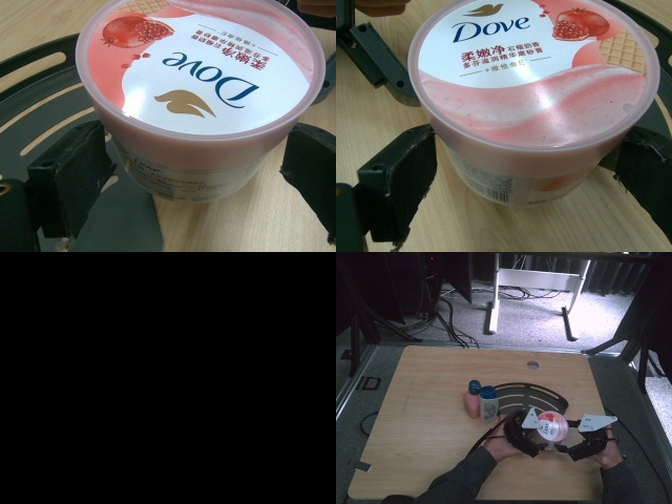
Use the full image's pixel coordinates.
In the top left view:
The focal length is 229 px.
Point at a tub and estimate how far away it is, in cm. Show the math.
Location: (199, 105)
Opposite edges: (91, 101), (312, 101)
Apparent size = 312 − 91 = 221 px
Physical size ≈ 6.5 cm
Depth = focal length × physical size / apparent size = 229 × 6.5 / 221 = 6.7 cm
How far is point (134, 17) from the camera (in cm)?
8.5
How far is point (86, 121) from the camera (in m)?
0.218
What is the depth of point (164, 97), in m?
0.066
